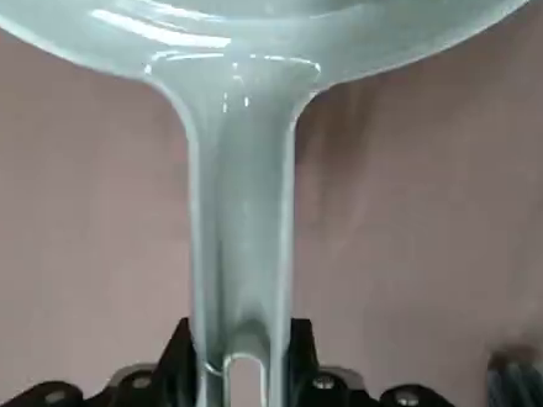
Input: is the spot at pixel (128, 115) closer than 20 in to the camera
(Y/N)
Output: Y
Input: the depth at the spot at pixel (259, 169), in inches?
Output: 5.6 in
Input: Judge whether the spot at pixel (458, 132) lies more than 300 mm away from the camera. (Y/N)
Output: N
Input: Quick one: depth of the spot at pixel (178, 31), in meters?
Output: 0.157 m
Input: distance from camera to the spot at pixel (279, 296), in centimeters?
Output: 14.3 cm
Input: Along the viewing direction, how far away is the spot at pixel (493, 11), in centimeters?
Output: 12.5 cm
